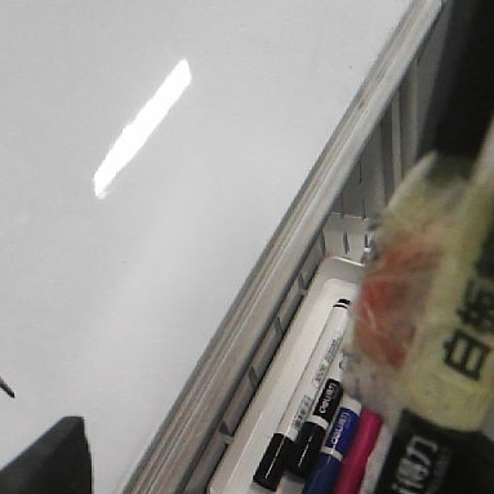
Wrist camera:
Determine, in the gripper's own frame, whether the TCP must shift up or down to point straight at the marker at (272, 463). It's down in the gripper's frame.
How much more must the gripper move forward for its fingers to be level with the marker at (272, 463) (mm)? About 224 millimeters along the axis.
